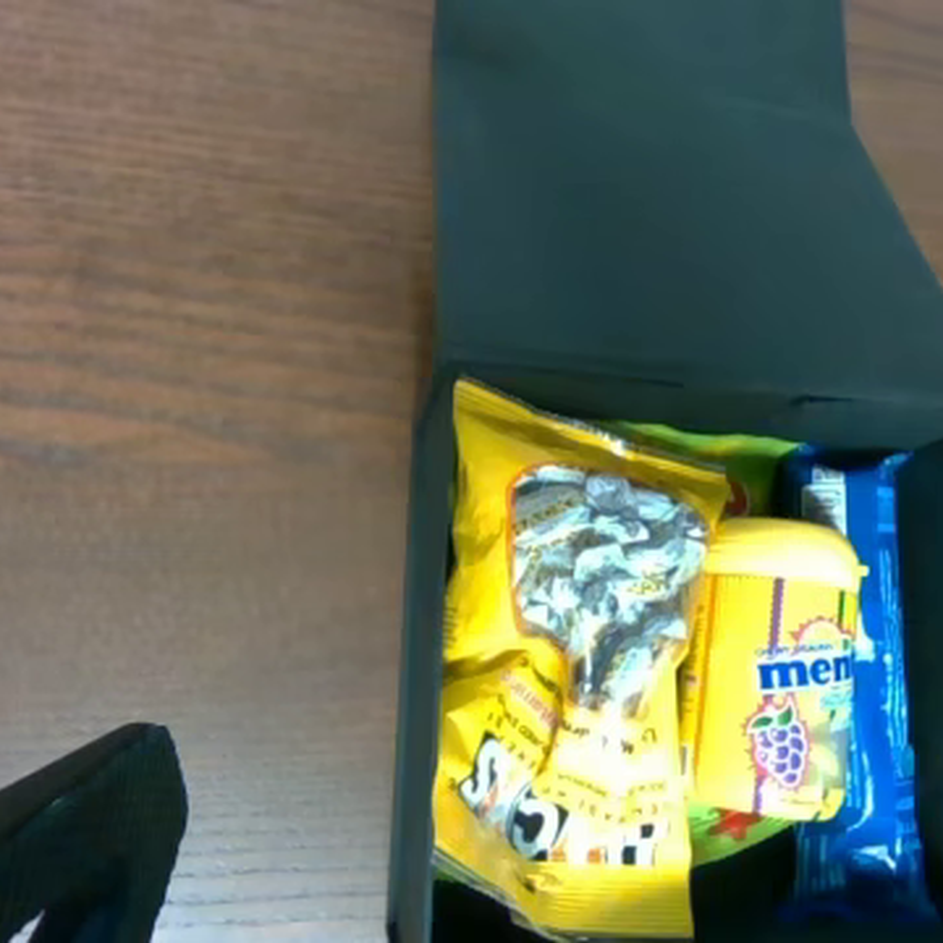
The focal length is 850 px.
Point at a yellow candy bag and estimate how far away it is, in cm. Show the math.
Pixel: (585, 512)
Edge pixels: (443, 653), (673, 666)
Size in the image = sqrt((673 - 443)^2 + (666 - 653)^2) = 230 px
Actual size: about 7.2 cm
Distance from the camera = focal length * actual size / size in the image = 850 * 7.2 / 230 = 26.6 cm
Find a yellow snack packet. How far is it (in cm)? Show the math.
Pixel: (771, 666)
Edge pixels: (756, 814), (783, 521)
Size in the image = sqrt((783 - 756)^2 + (814 - 521)^2) = 294 px
Actual size: about 9.2 cm
Distance from the camera = focal length * actual size / size in the image = 850 * 9.2 / 294 = 26.6 cm
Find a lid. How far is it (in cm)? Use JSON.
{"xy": [677, 247], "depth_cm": 30.6}
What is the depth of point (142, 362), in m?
0.307
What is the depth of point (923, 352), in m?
0.301
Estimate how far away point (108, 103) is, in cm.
32.3
